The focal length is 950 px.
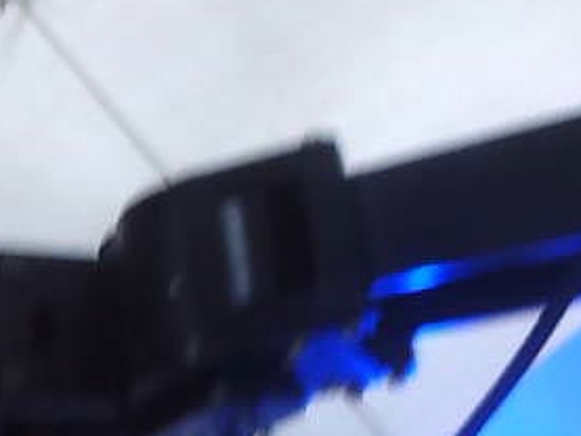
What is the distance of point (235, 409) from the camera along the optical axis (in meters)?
0.233

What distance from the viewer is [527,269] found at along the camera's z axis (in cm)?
22.2

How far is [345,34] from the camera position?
21.70 inches

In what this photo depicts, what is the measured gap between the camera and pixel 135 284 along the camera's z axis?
253mm

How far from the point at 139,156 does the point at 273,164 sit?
29.3 cm

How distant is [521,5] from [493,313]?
37.6 centimetres

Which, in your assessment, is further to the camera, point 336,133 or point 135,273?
point 336,133

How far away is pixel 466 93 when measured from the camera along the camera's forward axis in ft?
1.759

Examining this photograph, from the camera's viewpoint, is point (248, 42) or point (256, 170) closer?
point (256, 170)

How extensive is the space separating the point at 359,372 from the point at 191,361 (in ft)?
0.130

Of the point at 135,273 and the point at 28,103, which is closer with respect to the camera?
the point at 135,273

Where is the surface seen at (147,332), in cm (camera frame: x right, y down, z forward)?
(-3.6, 2.9, 24.5)

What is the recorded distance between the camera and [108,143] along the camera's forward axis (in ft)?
1.712

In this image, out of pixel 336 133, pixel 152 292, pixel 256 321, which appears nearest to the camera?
pixel 256 321

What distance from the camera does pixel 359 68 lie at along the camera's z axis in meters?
0.542

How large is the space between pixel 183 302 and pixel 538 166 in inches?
3.55

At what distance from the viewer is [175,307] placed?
0.233 m

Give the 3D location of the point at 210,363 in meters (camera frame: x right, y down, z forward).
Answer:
(-0.019, 0.034, 0.225)

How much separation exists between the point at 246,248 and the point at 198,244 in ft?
0.044

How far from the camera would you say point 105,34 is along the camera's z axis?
0.550 m

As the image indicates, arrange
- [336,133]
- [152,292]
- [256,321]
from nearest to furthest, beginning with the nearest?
[256,321] → [152,292] → [336,133]

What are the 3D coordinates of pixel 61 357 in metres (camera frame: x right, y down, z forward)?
(-0.059, 0.036, 0.249)

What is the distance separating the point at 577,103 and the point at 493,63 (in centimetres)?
5.1
